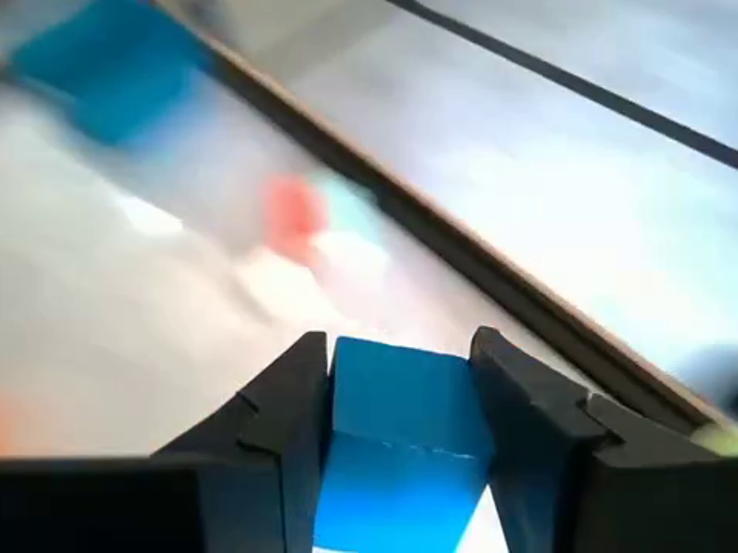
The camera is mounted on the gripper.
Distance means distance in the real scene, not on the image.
Q1. Measure point 543,478 to point 280,45, straight line. Answer in a sentence.
A1. They're about 214.6 cm apart.

Q2. Need to know if point 337,294 is further from the camera than point 720,248. Reply YES or NO.
A2. NO.

Q3. What distance is there between point 337,162 and point 337,294? Tell me briefly.
A3. Somewhere around 12.1 cm.

Q4. Between point 319,102 and point 720,248, how far is it? Answer in a sentence.
A4. The distance is about 127.6 cm.

Q5. At what distance from the camera does point 319,102 appear? Tell me briefly.
A5. 174.3 cm, roughly.

Q6. Point 543,478 or point 337,162: which one is nearer the camera? Answer in a sentence.
A6. The closer one is point 543,478.

Q7. i need the depth for point 280,45
Tell me briefly.
A7. 195.9 cm.

